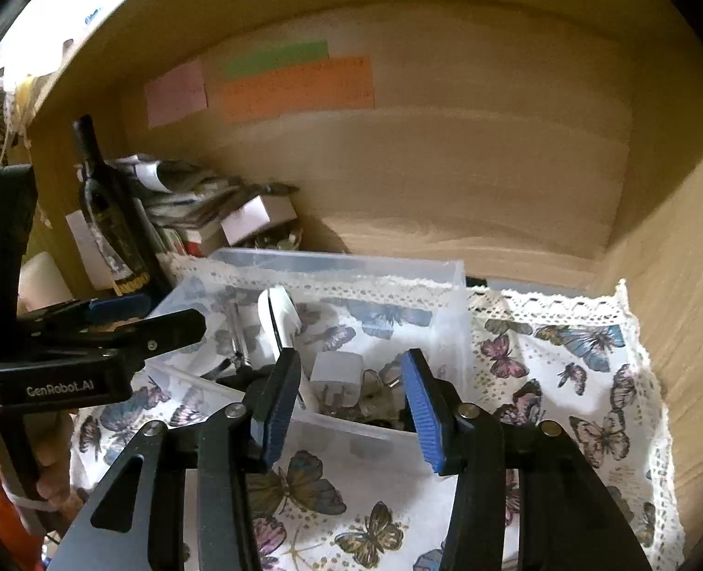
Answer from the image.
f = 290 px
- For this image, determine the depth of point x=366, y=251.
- I'd say 15.3 inches.
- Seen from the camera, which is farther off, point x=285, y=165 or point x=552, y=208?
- Point x=285, y=165.
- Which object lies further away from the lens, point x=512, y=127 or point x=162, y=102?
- Point x=162, y=102 is farther.
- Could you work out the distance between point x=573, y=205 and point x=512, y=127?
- They're about 4.8 inches apart.
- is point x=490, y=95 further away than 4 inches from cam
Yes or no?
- yes
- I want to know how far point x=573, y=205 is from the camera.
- It's about 10.1 inches away.
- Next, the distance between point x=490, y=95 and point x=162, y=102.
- About 18.4 inches, straight-line.
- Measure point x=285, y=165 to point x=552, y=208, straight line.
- 13.4 inches or so.
